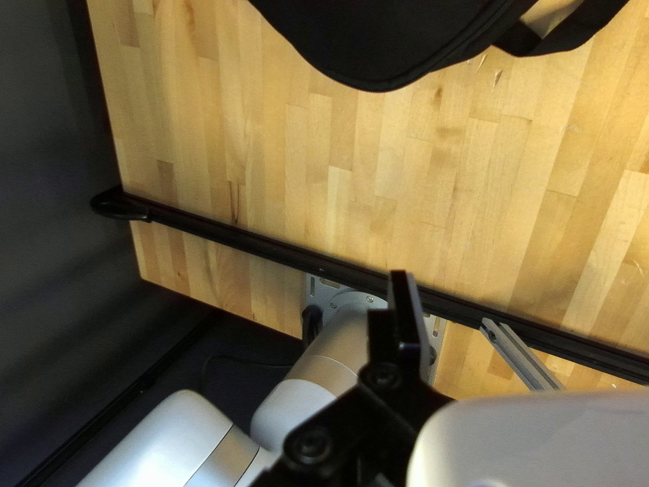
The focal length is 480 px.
<question>What's the distance from my viewpoint to the backpack located at (386,41)?</question>
<answer>Roughly 34.0 centimetres.</answer>
<question>What is the true 3D distance from the backpack located at (386,41) to the spot at (485,461)?</question>
<answer>Roughly 32.4 centimetres.</answer>
<question>How far away does the spot at (591,302) sit from the point where this was shot?</question>
<answer>Roughly 45.7 centimetres.</answer>
<question>What distance is the spot at (647,426) from the camera at?</question>
<answer>Roughly 7.0 centimetres.</answer>
<question>How far is the spot at (145,430) from me, looking through this camera?</question>
<answer>Roughly 36.7 centimetres.</answer>
<question>Say how far the black rail located at (269,248) is from the spot at (70,178).</question>
<answer>Roughly 39.9 centimetres.</answer>
<question>What distance separates the spot at (591,302) from the spot at (103,360)?</question>
<answer>Roughly 85.1 centimetres.</answer>
<question>Range to the black rail located at (269,248)?</question>
<answer>Roughly 60.5 centimetres.</answer>
